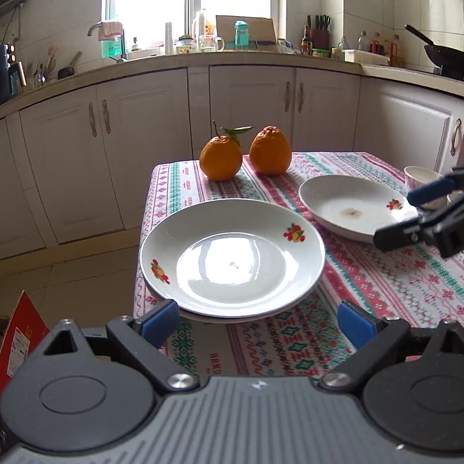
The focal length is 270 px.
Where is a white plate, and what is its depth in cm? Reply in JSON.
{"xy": [233, 256], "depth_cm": 28.7}
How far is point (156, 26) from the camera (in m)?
1.074
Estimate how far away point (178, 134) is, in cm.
100.8
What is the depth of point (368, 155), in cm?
66.4
